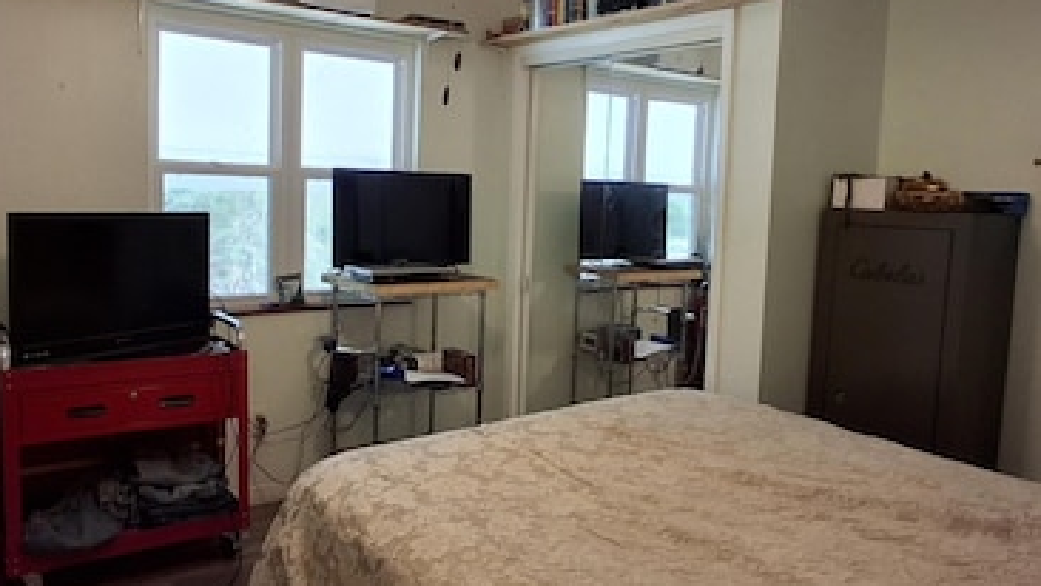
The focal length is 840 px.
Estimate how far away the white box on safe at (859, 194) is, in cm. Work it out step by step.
Edge pixels: (829, 190), (894, 195)
Real size ≈ 24.3 cm
Size in the image = √((894 − 829)² + (195 − 190)²) = 65 px
Distance = focal length × real size / size in the image = 840 × 24.3 / 65 = 314.0 cm
